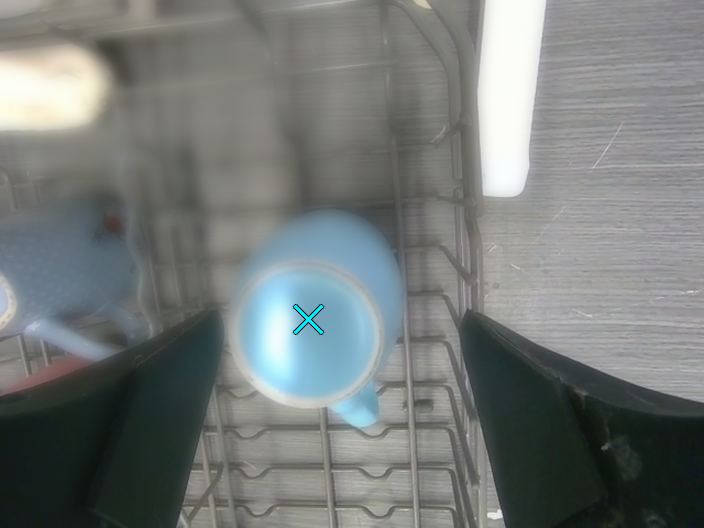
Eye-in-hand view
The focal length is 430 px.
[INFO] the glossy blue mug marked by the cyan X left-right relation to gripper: Left
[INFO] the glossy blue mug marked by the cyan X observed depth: 16 centimeters
